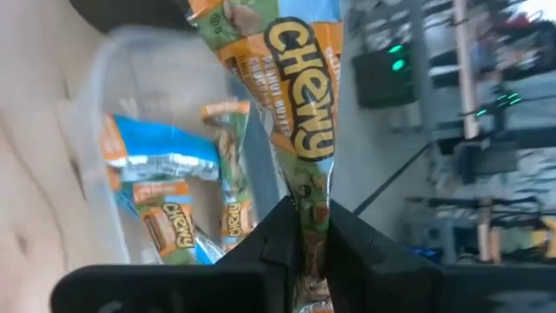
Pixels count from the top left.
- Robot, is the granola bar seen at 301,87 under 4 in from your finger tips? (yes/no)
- Yes.
